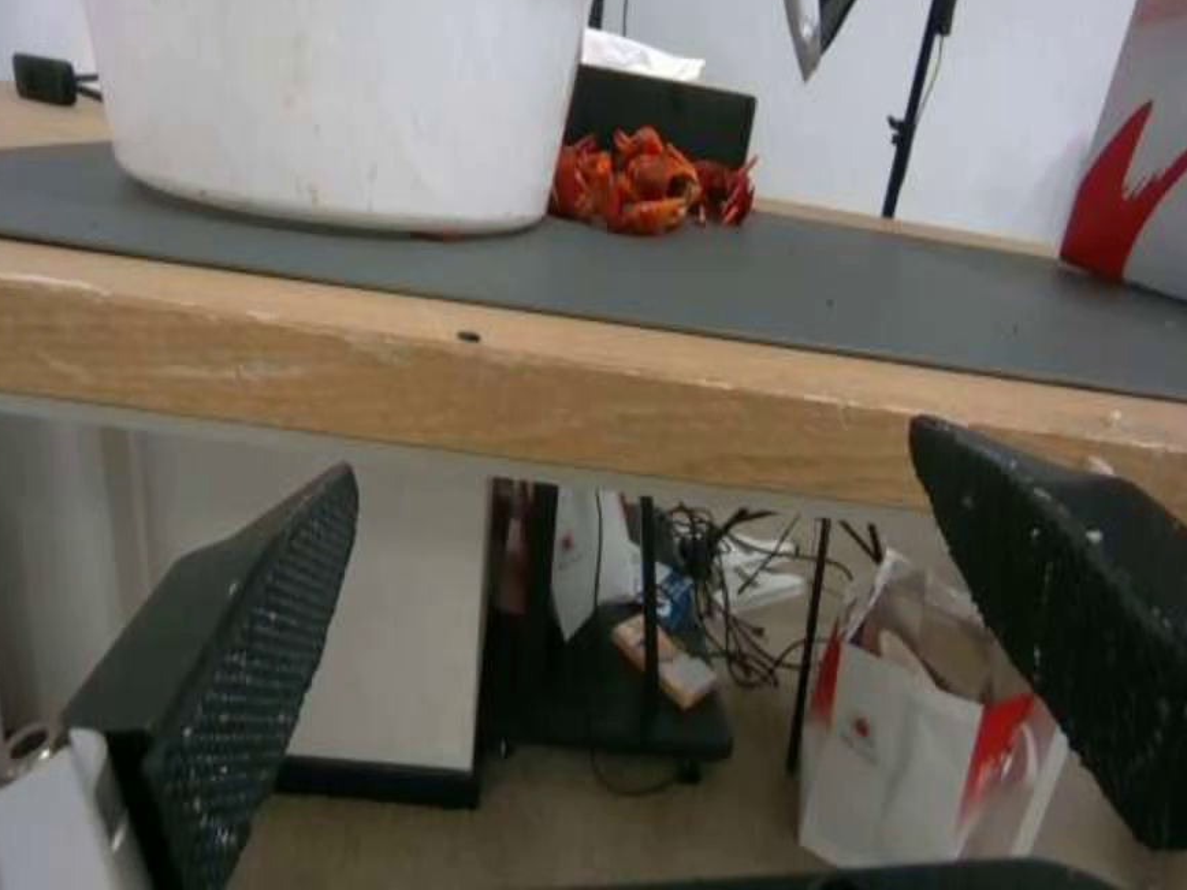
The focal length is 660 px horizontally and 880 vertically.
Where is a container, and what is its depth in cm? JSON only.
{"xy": [330, 64], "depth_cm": 21.2}
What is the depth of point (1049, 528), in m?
0.08
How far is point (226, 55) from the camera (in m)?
0.21
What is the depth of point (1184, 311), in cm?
40.7
